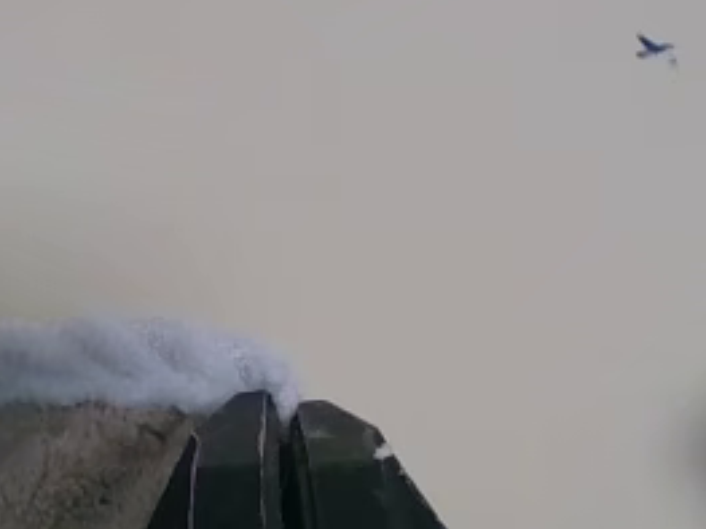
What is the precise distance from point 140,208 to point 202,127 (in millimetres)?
19

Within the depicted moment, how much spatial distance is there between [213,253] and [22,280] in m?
0.030

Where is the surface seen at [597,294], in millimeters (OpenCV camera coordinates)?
(36, 5, 170)

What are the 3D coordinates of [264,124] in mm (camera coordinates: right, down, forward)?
(-15, -23, 180)

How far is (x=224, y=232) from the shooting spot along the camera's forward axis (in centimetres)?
16.9

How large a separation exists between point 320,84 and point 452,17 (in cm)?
2.8

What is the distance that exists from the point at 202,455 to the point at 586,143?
0.328 feet

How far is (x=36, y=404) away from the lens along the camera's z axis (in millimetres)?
132

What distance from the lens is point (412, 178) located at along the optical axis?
0.177 m

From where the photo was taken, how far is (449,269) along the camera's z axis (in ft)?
0.555

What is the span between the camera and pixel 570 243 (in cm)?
17.4

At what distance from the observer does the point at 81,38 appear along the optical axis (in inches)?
7.34

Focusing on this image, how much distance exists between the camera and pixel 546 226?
0.574 ft

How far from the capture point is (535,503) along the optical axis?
15.1cm

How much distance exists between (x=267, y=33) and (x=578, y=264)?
67 mm

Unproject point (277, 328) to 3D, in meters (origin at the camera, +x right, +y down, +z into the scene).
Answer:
(-0.012, 0.010, 0.161)

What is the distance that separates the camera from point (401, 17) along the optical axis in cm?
19.5
